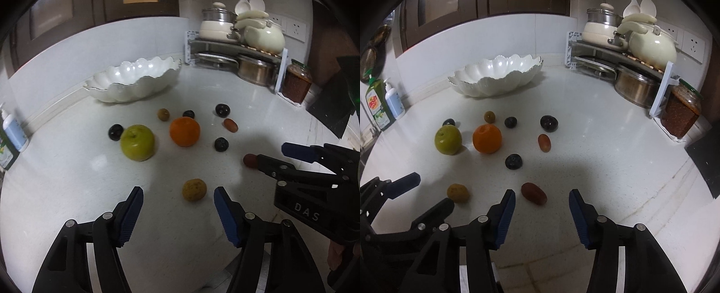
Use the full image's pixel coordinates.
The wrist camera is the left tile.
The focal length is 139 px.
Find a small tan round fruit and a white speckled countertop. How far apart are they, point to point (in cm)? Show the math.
Small tan round fruit: pixel (194, 189), depth ~ 13.8 cm
White speckled countertop: pixel (67, 192), depth ~ 15.7 cm
Offset across the image ~ 18.9 cm
Depth offset = 15.7 - 13.8 = 1.9 cm
Total distance = sqrt(offset across the image**2 + depth offset**2) = sqrt(18.9**2 + 1.9**2) = 19.0 cm
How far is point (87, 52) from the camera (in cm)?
30.2
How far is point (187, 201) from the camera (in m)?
0.15
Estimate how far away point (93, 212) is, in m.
0.14
